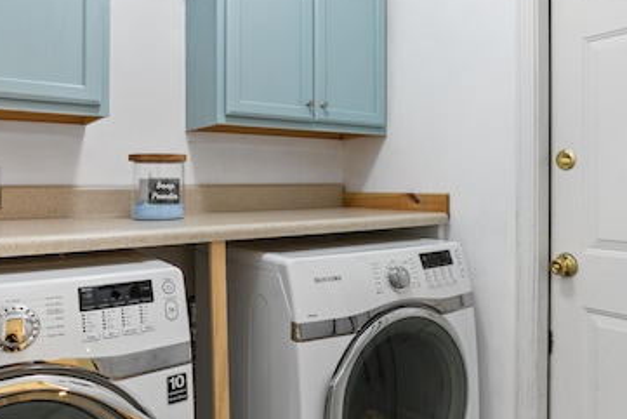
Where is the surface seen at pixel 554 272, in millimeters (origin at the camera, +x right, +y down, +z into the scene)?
(778, 199, 1774)

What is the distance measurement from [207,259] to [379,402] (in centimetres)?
66

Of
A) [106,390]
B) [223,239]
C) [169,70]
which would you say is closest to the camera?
[106,390]

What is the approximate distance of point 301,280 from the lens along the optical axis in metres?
1.44

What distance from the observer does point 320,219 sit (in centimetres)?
169

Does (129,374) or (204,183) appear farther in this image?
(204,183)

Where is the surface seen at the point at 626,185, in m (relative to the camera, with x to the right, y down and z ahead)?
(0.91, -0.07, 1.58)

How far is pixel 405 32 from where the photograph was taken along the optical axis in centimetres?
217

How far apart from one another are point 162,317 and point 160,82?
1.09 meters

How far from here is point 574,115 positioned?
5.59 ft

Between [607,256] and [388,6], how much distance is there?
4.24ft

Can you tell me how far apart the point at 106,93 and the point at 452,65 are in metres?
1.20

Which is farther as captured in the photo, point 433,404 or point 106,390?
point 433,404

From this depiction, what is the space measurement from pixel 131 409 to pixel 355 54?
1.53 metres

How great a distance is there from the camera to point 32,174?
180 cm

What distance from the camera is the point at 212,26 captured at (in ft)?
6.12

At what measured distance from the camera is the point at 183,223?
161 cm

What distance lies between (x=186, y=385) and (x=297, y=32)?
131 centimetres

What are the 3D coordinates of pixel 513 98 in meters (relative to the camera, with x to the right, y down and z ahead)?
(0.65, -0.36, 1.75)

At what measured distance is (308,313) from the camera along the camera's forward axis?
4.69ft

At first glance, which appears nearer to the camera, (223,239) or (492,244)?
(223,239)

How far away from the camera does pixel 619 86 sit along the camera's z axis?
1582mm

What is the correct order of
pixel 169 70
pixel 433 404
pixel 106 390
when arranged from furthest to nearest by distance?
pixel 169 70 → pixel 433 404 → pixel 106 390
